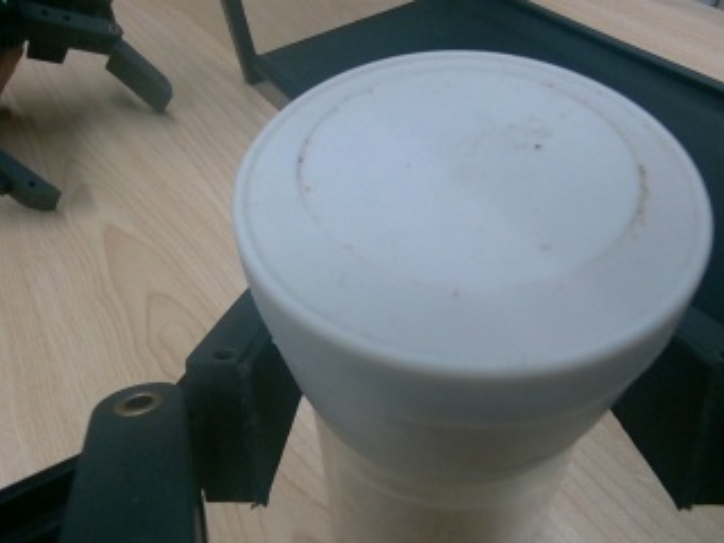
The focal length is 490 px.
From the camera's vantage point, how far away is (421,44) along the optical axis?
301 millimetres

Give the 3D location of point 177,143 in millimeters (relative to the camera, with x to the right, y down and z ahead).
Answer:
(-95, -67, 265)

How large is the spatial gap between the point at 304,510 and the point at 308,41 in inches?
10.72

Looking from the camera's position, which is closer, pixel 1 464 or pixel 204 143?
pixel 1 464

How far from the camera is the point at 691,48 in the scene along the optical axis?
0.289m

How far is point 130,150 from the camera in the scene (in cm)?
26.3

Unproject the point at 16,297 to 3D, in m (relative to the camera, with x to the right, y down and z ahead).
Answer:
(-0.133, 0.010, 0.203)

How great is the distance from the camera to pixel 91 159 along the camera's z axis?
261 mm

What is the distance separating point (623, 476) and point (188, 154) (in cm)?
23.5

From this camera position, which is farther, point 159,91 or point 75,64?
point 75,64

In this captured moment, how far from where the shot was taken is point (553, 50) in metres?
0.284

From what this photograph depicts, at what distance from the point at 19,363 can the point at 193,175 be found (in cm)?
10.7

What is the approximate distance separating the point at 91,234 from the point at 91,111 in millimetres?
109

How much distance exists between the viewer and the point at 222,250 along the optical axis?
211mm

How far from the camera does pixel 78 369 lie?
180mm

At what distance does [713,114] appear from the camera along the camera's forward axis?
234 millimetres

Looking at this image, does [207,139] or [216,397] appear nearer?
[216,397]

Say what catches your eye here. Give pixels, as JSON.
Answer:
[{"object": "white lid", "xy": [471, 204]}]
